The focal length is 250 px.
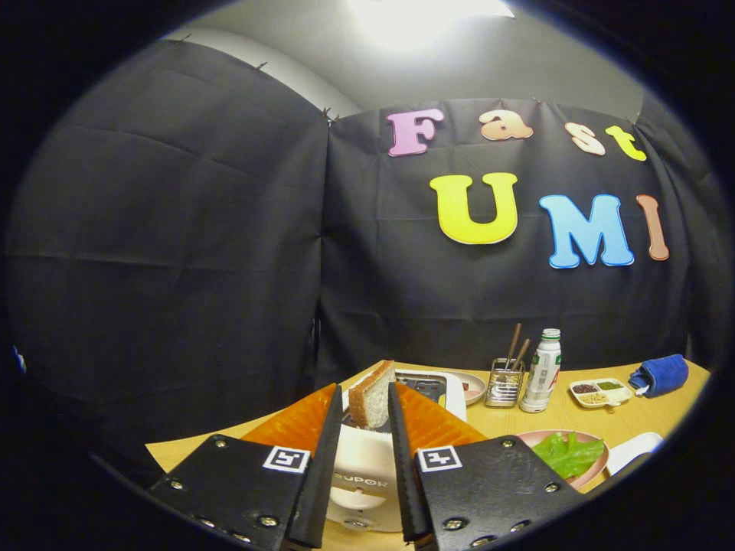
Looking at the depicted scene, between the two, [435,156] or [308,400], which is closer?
[308,400]

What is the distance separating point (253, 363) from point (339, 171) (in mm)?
933

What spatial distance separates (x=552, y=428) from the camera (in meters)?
0.274

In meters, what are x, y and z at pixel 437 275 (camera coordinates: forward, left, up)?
(0.811, -0.232, 0.000)

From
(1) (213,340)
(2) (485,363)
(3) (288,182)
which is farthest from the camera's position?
(3) (288,182)

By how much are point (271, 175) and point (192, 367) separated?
755 millimetres

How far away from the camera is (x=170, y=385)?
0.452 m

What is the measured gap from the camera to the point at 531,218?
0.695m

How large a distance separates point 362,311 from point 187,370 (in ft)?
2.103

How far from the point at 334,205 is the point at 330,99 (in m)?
1.246

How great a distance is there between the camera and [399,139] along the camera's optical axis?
0.940m

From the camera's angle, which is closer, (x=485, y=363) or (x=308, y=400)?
(x=308, y=400)

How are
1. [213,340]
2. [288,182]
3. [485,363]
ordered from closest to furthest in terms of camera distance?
[213,340], [485,363], [288,182]

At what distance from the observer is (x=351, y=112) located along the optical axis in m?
1.668

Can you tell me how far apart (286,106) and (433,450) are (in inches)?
48.16

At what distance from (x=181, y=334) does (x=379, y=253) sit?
71.3 centimetres

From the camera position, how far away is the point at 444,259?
2.654ft

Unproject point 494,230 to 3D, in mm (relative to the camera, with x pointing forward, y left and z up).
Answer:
(748, -422, 175)

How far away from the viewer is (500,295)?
719 mm

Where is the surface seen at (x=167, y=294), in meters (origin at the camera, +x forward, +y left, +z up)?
(0.490, 0.512, -0.048)

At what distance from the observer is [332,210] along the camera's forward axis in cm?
100.2

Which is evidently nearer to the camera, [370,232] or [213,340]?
[213,340]

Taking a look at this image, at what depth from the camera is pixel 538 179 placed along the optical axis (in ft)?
2.243
